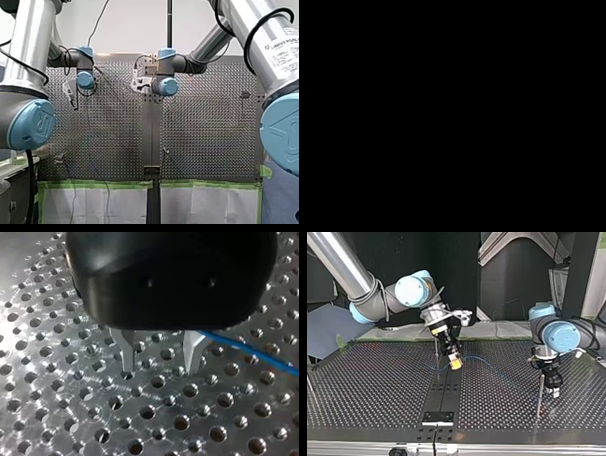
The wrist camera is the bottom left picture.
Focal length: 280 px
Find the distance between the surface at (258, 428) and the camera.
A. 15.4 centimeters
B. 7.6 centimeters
A
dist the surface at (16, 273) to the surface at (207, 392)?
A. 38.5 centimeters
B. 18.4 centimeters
B
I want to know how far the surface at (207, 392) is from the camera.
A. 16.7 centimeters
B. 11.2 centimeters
A
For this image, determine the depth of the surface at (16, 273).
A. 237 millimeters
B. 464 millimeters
A
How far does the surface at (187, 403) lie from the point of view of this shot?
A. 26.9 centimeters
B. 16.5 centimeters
B
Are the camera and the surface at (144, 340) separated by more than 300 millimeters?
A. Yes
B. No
B
